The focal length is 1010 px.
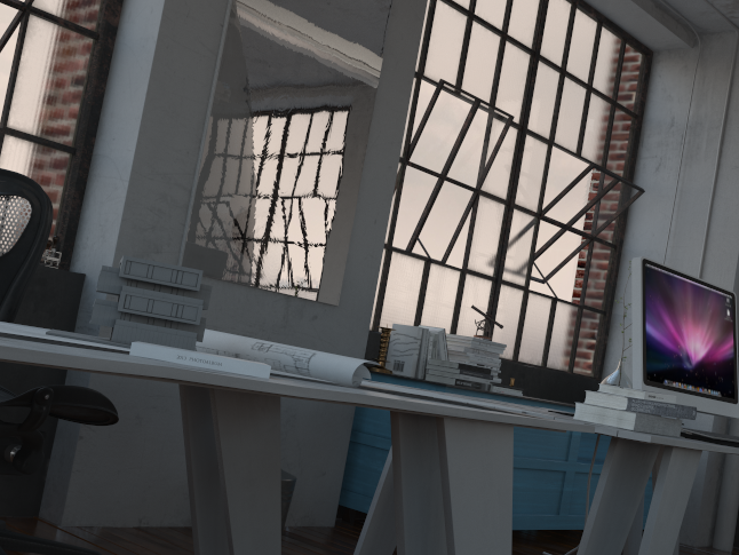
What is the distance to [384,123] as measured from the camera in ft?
15.2

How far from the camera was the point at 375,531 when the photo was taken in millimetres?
3231

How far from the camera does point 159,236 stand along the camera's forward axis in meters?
3.84

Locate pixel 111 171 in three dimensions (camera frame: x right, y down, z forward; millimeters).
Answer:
(-954, -394, 3828)

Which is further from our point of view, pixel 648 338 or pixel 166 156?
pixel 166 156

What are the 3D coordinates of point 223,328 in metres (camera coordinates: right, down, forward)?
(-0.58, 0.21, 4.07)

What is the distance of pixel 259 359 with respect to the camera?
2.33m

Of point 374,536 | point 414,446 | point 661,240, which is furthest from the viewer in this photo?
point 661,240

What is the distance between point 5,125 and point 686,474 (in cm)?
262

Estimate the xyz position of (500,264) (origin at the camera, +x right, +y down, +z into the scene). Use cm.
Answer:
(75, -7, 581)

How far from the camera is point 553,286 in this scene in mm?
36582

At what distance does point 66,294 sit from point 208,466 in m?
1.32

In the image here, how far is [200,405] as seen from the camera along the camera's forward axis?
106 inches

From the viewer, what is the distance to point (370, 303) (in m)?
4.65

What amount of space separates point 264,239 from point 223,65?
2.31ft

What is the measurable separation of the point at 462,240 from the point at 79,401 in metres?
34.5

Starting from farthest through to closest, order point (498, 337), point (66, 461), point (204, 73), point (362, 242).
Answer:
point (498, 337) → point (362, 242) → point (204, 73) → point (66, 461)

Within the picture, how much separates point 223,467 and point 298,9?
7.46 feet

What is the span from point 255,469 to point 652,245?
4534mm

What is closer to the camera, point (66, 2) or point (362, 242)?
point (66, 2)

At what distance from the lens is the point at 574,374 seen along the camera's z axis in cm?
620

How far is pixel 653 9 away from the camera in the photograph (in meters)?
6.25
